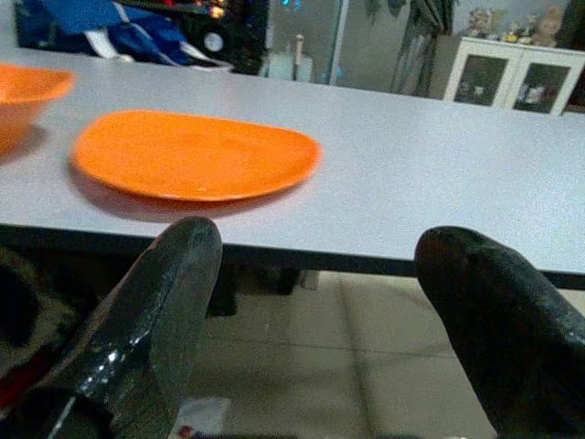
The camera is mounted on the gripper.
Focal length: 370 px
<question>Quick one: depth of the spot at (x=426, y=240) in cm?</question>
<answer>9.5</answer>
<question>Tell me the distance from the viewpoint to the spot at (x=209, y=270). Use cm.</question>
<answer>8.9</answer>
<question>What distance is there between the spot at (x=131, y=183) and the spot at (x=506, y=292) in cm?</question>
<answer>25.2</answer>
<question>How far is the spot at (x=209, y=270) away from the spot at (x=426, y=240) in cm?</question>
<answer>5.5</answer>
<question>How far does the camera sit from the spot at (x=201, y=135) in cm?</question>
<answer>39.7</answer>
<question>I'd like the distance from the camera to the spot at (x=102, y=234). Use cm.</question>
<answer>23.3</answer>
